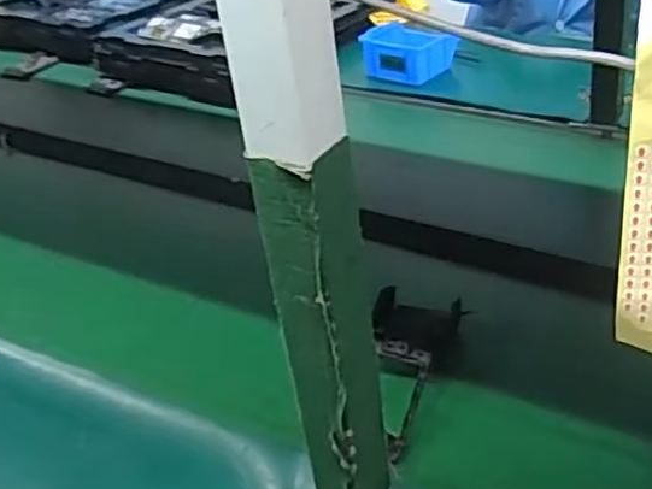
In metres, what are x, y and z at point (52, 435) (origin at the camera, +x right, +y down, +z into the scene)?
(-0.223, 0.158, 0.708)

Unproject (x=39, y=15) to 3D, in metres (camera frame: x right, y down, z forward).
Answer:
(-0.541, -0.444, 1.579)

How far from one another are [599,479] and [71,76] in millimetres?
1156

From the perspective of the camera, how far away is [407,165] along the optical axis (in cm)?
109.3

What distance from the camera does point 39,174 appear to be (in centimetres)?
167.4

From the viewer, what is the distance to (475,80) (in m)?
1.36

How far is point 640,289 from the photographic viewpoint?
35.5 centimetres

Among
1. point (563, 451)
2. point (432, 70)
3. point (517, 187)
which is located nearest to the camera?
point (563, 451)

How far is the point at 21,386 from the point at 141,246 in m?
0.95

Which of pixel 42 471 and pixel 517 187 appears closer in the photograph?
pixel 42 471

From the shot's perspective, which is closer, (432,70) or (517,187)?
(517,187)

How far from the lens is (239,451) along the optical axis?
0.66 m

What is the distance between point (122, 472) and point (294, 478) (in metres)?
0.14

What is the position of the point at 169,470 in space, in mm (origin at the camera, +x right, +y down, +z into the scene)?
(-120, 179, 661)

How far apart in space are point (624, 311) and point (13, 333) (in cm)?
69.2

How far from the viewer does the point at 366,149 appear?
1.10 m

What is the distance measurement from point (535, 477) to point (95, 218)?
4.131 feet

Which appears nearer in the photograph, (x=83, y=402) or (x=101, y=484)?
(x=101, y=484)

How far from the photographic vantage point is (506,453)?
64.6 centimetres

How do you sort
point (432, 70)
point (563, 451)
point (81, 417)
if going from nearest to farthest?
point (563, 451)
point (81, 417)
point (432, 70)

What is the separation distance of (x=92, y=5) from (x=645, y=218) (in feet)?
4.87

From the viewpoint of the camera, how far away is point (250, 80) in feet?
1.30

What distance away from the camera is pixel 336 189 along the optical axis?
431mm
